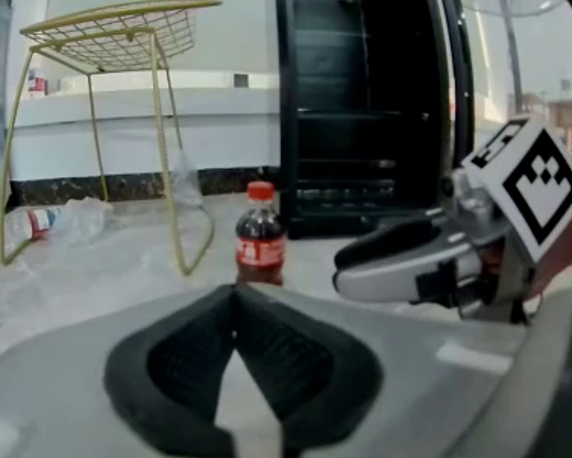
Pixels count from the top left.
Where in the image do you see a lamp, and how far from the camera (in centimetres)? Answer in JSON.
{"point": null, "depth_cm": null}

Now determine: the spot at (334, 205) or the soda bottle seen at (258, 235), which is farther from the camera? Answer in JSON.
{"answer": "spot at (334, 205)"}

